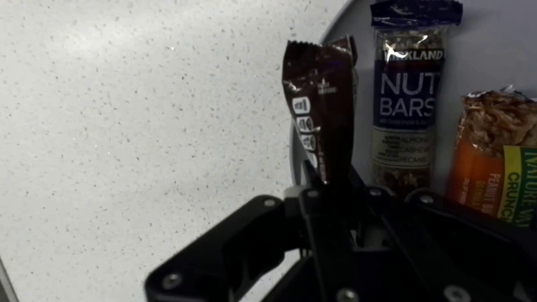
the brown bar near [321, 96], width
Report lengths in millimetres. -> 27
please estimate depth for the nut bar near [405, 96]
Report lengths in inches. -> 6.9
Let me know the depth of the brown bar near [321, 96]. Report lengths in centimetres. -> 12.6
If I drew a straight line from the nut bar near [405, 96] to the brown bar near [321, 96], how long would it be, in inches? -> 2.9
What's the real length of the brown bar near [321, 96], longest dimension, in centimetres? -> 5.4
